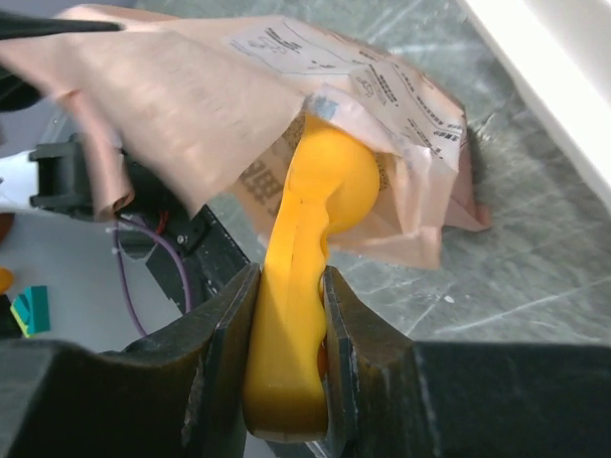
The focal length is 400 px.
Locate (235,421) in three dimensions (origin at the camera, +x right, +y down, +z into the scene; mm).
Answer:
(-17, 45, 93)

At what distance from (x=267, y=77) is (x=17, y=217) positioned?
0.718 metres

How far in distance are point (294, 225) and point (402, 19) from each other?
1.026ft

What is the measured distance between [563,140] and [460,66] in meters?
0.155

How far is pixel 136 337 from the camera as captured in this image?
1.760ft

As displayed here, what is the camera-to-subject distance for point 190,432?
0.211 ft

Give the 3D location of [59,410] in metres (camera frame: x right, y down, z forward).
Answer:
(-0.021, 0.016, 0.034)

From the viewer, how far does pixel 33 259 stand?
2.213 ft

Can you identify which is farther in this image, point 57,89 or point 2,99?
point 2,99

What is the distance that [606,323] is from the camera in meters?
0.289

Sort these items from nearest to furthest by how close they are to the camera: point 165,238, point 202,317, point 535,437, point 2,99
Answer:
point 535,437 < point 202,317 < point 2,99 < point 165,238

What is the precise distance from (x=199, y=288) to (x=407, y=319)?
0.827ft

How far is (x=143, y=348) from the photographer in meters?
0.072

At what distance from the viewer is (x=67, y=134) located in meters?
0.641

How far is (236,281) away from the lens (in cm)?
12.3

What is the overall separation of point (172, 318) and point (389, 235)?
0.376 m

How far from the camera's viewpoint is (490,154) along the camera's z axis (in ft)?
1.084

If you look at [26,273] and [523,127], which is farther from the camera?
[26,273]

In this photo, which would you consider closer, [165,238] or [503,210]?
[503,210]

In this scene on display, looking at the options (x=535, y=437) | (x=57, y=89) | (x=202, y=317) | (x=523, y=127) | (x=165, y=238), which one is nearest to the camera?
(x=535, y=437)

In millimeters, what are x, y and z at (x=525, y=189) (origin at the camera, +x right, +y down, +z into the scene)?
(178, -32, 317)

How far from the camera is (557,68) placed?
8.43 inches

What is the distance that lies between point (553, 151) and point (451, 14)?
15.2 centimetres
